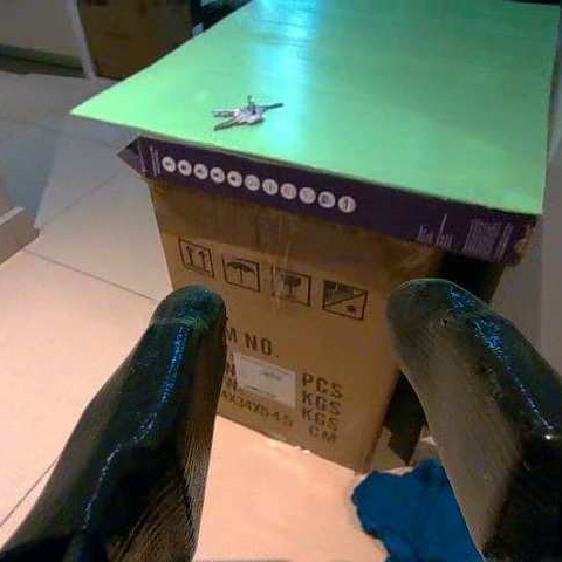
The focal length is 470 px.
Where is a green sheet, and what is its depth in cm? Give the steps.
Location: (420, 96)
Endpoints: (165, 58), (547, 110)
Apparent size = sqrt((547 - 165)^2 + (110 - 58)^2) = 386 px
Real size ≈ 43.5 cm
Depth = focal length * real size / apparent size = 470 * 43.5 / 386 = 53.0 cm
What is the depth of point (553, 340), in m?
0.505
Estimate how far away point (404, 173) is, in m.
0.386
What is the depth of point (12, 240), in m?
1.195
